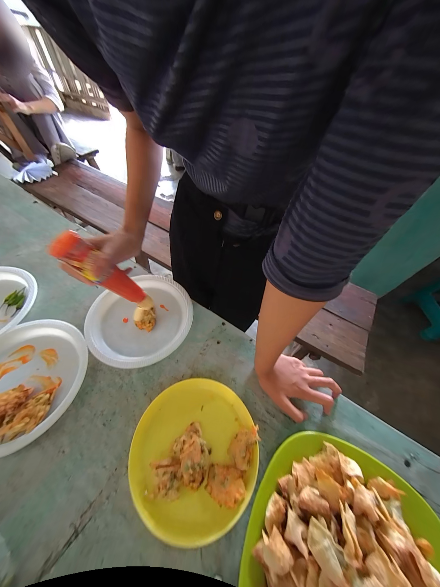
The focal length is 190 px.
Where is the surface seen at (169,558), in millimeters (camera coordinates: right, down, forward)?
(-62, 324, 236)

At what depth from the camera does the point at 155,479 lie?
26.1 cm

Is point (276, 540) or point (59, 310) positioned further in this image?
point (59, 310)

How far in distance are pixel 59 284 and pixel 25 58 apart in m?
1.68

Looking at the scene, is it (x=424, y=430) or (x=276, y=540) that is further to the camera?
(x=424, y=430)

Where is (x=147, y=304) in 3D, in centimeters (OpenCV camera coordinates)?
(-12.9, 2.0, 34.3)

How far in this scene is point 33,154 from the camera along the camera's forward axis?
1291 mm

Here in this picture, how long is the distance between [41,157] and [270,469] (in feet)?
6.86

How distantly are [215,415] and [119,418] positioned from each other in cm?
15.6

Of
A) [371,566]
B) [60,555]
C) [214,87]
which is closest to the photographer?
[214,87]

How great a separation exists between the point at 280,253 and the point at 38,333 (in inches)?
18.56

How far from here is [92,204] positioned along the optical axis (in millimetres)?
1046

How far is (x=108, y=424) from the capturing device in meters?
0.31

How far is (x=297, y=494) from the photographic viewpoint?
0.24 m

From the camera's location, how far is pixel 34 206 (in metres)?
0.61

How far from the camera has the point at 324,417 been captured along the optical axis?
0.33 meters

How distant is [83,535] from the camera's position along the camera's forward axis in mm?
243

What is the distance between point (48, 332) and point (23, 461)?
7.83 inches

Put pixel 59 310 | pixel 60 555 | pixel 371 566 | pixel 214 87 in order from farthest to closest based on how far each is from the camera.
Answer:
pixel 59 310, pixel 60 555, pixel 371 566, pixel 214 87

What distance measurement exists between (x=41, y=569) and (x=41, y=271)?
1.615ft

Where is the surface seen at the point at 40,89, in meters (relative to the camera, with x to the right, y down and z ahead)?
(-1.105, -1.251, 1.180)

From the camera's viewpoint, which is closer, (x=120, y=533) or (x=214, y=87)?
(x=214, y=87)

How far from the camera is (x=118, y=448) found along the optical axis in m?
0.29
